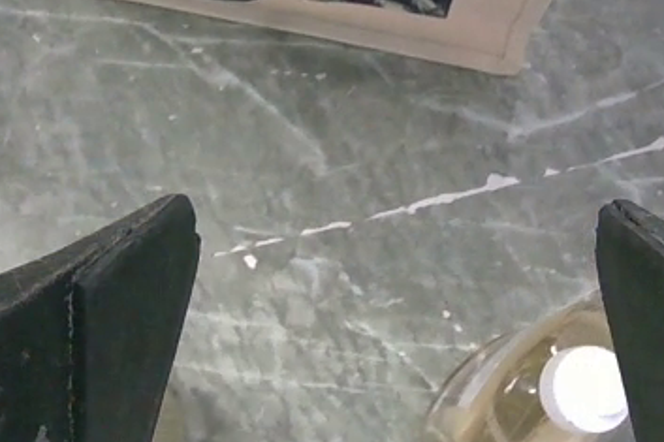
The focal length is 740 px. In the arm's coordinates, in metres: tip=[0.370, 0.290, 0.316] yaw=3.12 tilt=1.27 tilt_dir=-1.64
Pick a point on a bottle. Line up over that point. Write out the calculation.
Bottle: pixel (525, 410)
Spot straight below the gripper: (342, 347)
Gap right in the picture ≈ 0.065 m
Gap up in the picture ≈ -0.038 m
Picture right, in the arm's axes = (cos(yaw), sin(yaw)) = (cos(3.12), sin(3.12)) = (-1.000, 0.022)
Picture up, in the arm's axes = (-sin(yaw), cos(yaw)) = (-0.022, -1.000)
Move = gap right × picture right + gap up × picture up = 0.065 × (-1.000, 0.022) + (-0.038) × (-0.022, -1.000) = (-0.064, 0.039) m
New position = tip + move = (0.370, 0.290) + (-0.064, 0.039) = (0.306, 0.329) m
Length of the move = √((-0.064)² + 0.039²) = 0.075 m
Lined up to begin with (within 0.02 m)? 0.075 ≥ 0.02, so no
